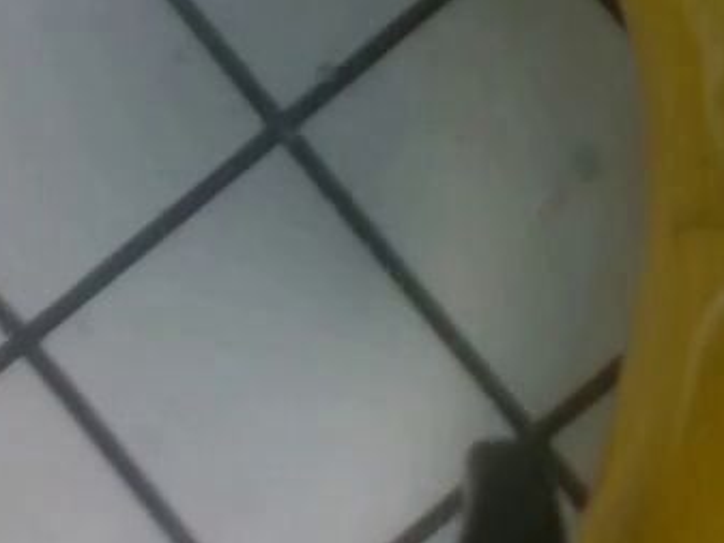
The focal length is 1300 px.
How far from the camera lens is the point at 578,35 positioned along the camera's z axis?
0.509 feet

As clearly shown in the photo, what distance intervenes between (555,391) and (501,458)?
4.2 centimetres

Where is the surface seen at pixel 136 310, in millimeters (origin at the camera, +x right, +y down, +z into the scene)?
(-27, 5, 155)

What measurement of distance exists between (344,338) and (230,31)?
3.9 centimetres

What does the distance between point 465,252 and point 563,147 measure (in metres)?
0.017

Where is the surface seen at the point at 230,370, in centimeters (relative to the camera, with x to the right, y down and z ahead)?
(-1.6, 1.2, 15.5)

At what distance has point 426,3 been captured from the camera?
0.155 metres

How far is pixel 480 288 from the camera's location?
15.5 centimetres

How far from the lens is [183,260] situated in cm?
15.5

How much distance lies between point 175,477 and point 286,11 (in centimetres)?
5.7

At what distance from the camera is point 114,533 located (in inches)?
6.07

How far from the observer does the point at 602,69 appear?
0.508ft

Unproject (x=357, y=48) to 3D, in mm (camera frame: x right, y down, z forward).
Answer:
(-1, -27, 155)

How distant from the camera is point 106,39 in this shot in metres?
0.156

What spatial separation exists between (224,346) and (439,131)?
0.119ft

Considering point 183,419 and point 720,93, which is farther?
point 183,419

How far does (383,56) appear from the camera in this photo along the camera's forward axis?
0.155 metres

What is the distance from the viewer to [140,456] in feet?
0.507

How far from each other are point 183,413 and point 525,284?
43 mm

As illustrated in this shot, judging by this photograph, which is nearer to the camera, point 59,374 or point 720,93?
point 720,93
